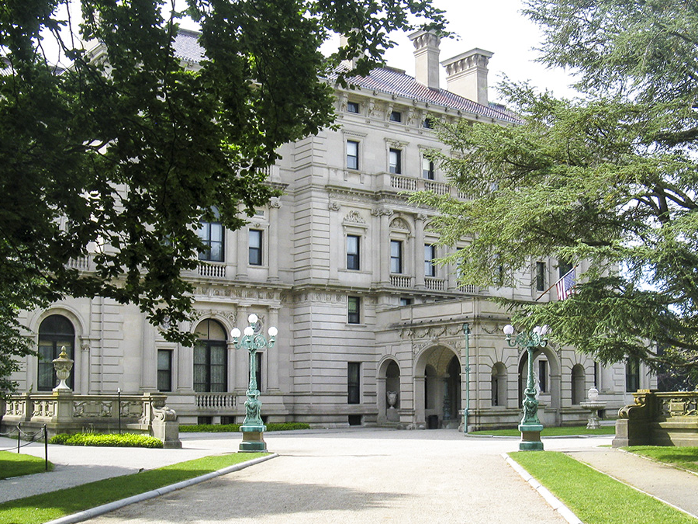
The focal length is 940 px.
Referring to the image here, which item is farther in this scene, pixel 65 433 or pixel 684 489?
pixel 65 433

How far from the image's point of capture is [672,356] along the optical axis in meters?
26.0

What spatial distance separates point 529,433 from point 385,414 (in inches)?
824

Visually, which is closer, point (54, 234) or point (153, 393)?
point (54, 234)

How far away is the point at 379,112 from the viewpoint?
49477 mm

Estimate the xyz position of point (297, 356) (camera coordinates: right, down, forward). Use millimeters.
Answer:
(-2565, 4710, 46657)

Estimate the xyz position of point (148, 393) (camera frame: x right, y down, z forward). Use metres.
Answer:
(-7.79, 5.09, 36.54)

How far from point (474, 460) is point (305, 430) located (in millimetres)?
21289

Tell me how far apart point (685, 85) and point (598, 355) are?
7.53 m

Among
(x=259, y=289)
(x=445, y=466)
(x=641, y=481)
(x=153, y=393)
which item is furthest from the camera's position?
(x=259, y=289)

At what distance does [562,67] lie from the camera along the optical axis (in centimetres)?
2652

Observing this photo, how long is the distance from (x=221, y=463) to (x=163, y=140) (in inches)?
466

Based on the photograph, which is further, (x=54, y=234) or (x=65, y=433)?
(x=65, y=433)

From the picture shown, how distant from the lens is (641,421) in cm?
2810

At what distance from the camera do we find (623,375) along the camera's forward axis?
54.6 meters

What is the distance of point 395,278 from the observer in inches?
1921

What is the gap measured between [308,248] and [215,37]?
35133mm

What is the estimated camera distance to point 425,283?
49.7m

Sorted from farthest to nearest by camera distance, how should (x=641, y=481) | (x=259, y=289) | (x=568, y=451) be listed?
1. (x=259, y=289)
2. (x=568, y=451)
3. (x=641, y=481)

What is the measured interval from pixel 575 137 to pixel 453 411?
26753mm

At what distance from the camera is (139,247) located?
12.2 meters

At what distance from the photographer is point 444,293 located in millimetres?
50123

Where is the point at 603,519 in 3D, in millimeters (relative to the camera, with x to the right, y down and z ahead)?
(3345, 3381, 12222)
